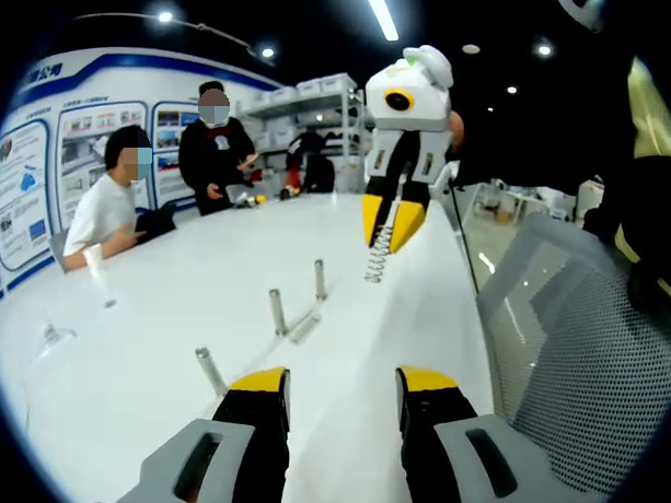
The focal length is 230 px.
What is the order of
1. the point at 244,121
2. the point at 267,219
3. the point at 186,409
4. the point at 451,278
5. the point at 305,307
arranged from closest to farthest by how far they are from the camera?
the point at 186,409, the point at 305,307, the point at 451,278, the point at 267,219, the point at 244,121

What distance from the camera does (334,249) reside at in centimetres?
53.2

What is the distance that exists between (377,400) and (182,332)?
0.251 metres

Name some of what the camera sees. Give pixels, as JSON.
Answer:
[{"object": "mesh chair", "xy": [574, 342]}]

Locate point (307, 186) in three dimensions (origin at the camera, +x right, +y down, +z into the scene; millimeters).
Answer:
(-291, -668, 2301)

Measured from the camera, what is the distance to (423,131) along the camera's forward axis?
195 mm

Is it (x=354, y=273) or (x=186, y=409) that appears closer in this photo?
(x=186, y=409)

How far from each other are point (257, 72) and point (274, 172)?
176.1 centimetres

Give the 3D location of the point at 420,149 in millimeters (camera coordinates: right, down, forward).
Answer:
(81, -98, 195)

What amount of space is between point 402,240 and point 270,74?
3.799 m

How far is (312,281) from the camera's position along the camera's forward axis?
387mm

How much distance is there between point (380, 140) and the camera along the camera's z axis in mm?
219

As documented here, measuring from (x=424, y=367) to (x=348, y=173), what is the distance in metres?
2.257

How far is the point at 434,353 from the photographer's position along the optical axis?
21.6 centimetres

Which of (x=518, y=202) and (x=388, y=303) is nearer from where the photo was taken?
(x=388, y=303)

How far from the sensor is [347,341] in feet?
0.803

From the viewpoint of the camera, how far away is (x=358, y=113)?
93.99 inches

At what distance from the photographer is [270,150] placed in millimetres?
2476
